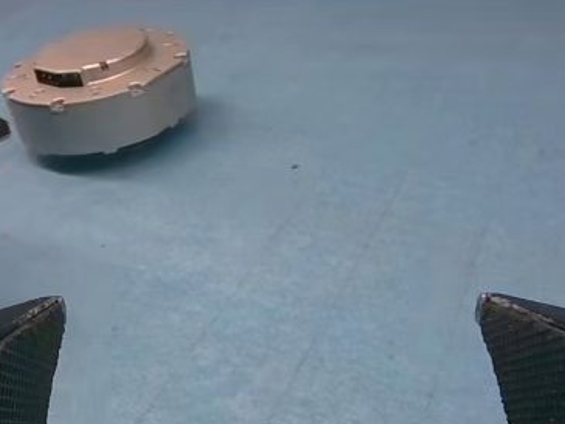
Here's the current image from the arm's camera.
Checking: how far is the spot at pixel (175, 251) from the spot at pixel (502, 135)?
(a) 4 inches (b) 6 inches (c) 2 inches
b
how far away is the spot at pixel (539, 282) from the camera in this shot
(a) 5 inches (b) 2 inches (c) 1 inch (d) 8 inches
d
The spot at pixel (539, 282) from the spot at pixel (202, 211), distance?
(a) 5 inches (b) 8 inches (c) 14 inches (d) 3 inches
a
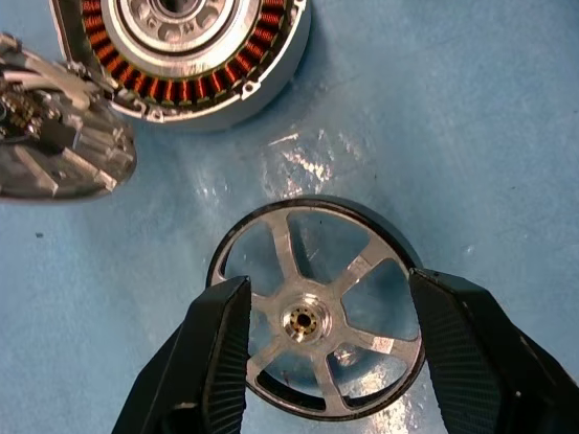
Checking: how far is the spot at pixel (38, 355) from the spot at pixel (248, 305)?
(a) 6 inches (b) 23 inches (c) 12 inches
a
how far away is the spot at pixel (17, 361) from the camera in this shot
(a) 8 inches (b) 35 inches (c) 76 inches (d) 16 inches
a
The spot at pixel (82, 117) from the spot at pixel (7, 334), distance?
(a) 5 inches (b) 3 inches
a
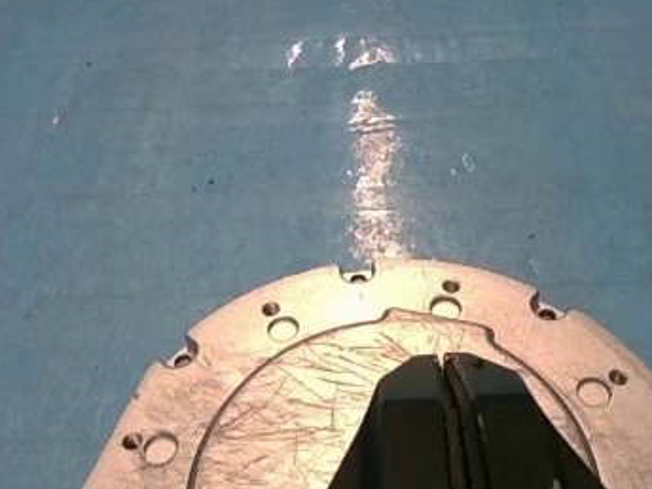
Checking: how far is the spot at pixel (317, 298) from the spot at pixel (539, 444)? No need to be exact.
2 inches
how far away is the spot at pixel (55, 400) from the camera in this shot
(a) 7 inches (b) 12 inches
a
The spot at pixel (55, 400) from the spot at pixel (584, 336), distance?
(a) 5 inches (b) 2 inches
a
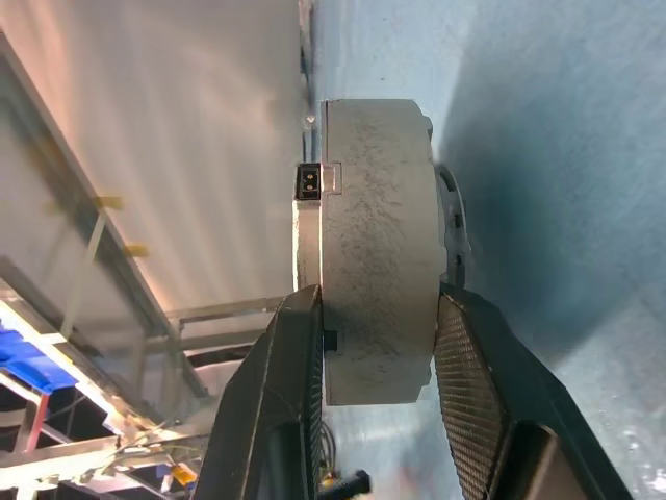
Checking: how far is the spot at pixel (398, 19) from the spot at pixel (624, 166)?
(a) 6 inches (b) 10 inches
a
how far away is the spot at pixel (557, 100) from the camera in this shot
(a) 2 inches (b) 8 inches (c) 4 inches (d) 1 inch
c
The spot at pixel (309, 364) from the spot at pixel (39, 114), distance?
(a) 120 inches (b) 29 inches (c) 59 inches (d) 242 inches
b
